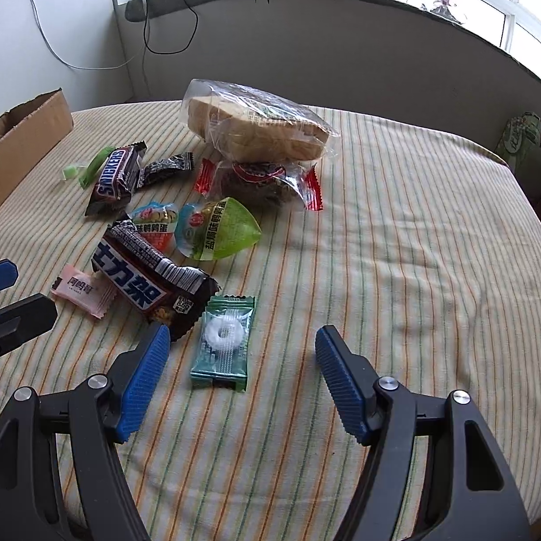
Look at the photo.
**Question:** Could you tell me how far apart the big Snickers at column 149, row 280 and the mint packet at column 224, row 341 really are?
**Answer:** Around 4.6 centimeters

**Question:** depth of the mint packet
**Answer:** Around 12.3 centimeters

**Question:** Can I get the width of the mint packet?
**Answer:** Around 2.3 centimeters

